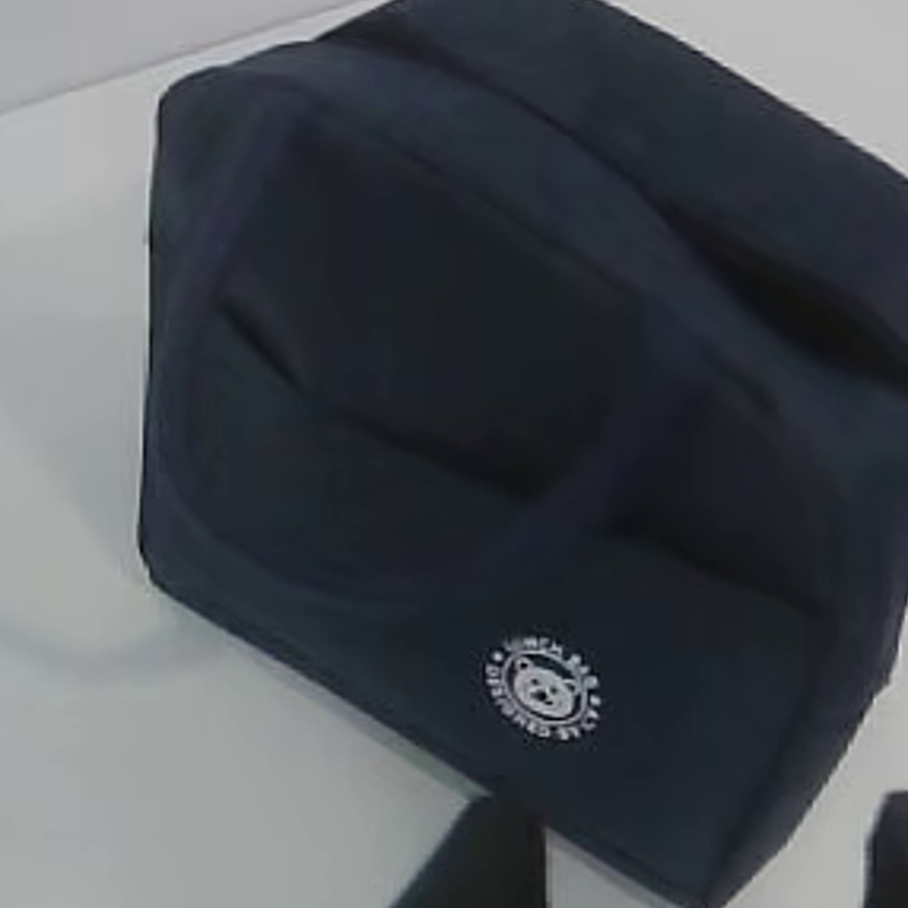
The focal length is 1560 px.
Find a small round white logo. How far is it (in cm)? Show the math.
Position in the image: (547, 687)
Endpoints: (512, 641), (577, 739)
Span in pixels = √((577 - 512)² + (739 - 641)²) = 118 px
Physical span ≈ 3.2 cm
Distance from the camera = focal length × physical span / span in pixels = 1560 × 3.2 / 118 = 42.3 cm
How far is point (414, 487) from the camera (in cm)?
37.8
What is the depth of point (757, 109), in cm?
37.6
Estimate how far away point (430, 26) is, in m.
0.38
